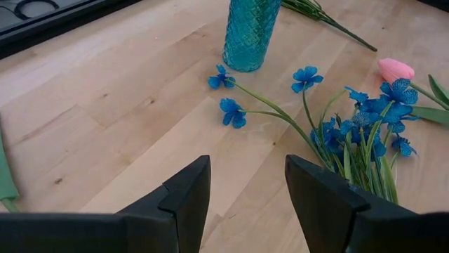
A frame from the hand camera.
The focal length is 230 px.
[request] is the green flower stem seen at column 424, row 92 more right than the gripper fingers
Reply YES or NO.
[reply] YES
[request] Depth estimate for the green flower stem seen at column 424, row 92, please. Report lengths in inches. Roughly is fine. Answer in a sentence.
[reply] The green flower stem seen at column 424, row 92 sits 12 in from the camera.
